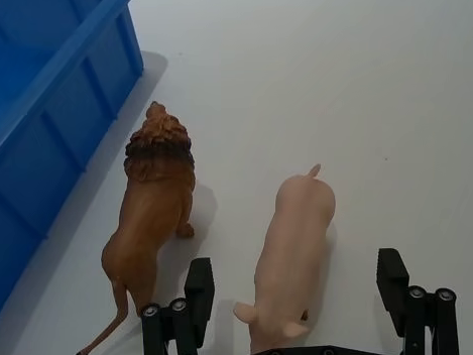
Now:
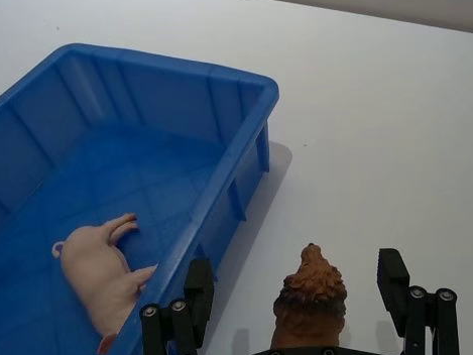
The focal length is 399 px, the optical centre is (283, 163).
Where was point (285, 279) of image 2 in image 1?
[131, 135]
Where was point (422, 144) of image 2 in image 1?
[294, 47]
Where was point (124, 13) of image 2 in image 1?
out of view
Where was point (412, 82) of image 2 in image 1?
out of view
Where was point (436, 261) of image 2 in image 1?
[301, 140]
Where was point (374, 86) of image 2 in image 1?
[252, 0]
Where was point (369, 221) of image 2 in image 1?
[240, 112]
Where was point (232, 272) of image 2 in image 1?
[101, 166]
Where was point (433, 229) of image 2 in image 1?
[300, 114]
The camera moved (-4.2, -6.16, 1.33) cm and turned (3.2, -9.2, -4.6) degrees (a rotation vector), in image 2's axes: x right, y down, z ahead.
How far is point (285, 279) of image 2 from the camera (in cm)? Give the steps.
Match in image 1: (131, 135)
Lens distortion: small
With the camera's turn undone = (131, 135) rotated by (-3.2, 9.2, 4.6) degrees = (203, 149)
Disparity in y = 149 - 279 = -130 px
Pixels from centre = 149 - 163 = -14 px
Depth = (focal length * move down - pixels from centre * move ahead) / disparity = (399 * (-6.16) - (-14) * 1.33) / (-130) = (-2457.84 - (-18.62)) / (-130) = -2439.22 / (-130) = 18.8 cm
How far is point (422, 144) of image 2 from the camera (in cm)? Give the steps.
Match in image 1: (294, 47)
Lens distortion: small
With the camera's turn undone = (294, 47) rotated by (-3.2, 9.2, 4.6) degrees = (367, 73)
Disparity in y = 73 - 144 = -71 px
Pixels from centre = 73 - 163 = -90 px
Depth = (focal length * move down - pixels from centre * move ahead) / disparity = (399 * (-6.16) - (-90) * 1.33) / (-71) = (-2457.84 - (-119.7)) / (-71) = -2338.14 / (-71) = 32.9 cm
